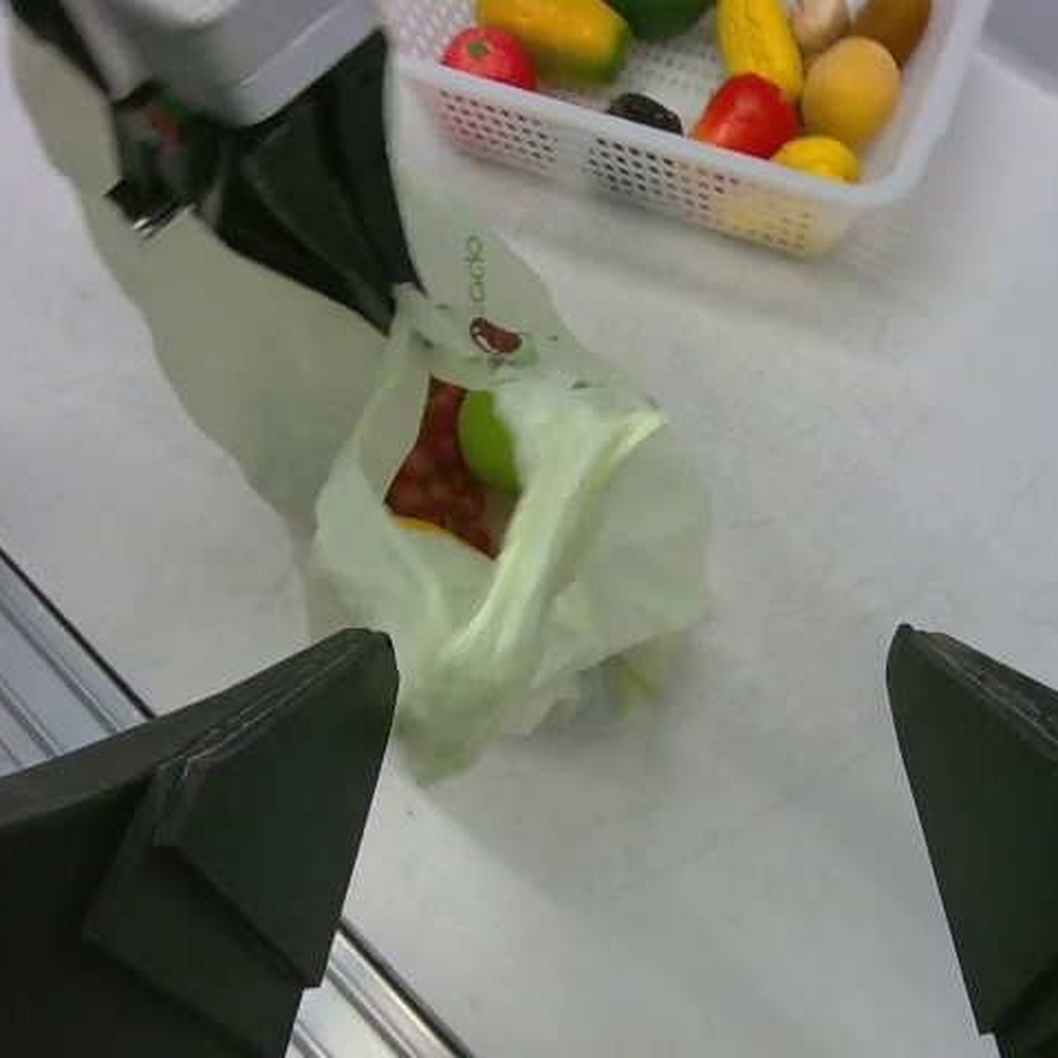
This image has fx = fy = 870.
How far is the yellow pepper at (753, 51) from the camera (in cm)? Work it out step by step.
Real size ≈ 5.2 cm
Endpoints: (721, 51), (799, 51)
Apparent size = 799 - 721 = 78 px
Depth = focal length × real size / apparent size = 870 × 5.2 / 78 = 58.0 cm
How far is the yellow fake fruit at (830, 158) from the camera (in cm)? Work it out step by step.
Real size ≈ 4.6 cm
Endpoints: (784, 146), (859, 166)
Apparent size = √((859 - 784)² + (166 - 146)²) = 78 px
Depth = focal length × real size / apparent size = 870 × 4.6 / 78 = 51.3 cm
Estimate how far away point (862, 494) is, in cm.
50.7
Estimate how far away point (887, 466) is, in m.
0.513
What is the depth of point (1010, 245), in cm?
56.8
